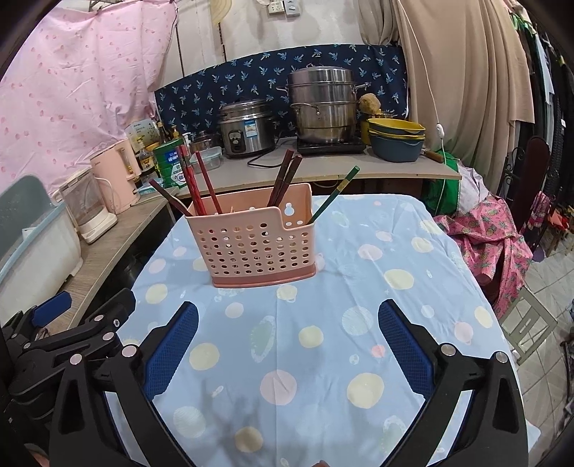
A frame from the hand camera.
Which one's nearer, pixel (227, 373) or pixel (378, 68)? Pixel (227, 373) is closer to the camera.
Which is closer: pixel (241, 333), pixel (171, 272)? It looks like pixel (241, 333) is nearer.
Order pixel (185, 264) and pixel (208, 240) by distance to the camera: which is closest? The closer one is pixel (208, 240).
Length of the straight line joining pixel (378, 68) and pixel (208, 240)? That's roughly 117.5 cm.
What depth does the camera see pixel (238, 130) at? Maybe 85.9 cm.
What's the distance between pixel (227, 373) and pixel (238, 130)? Roughly 90.3 cm.
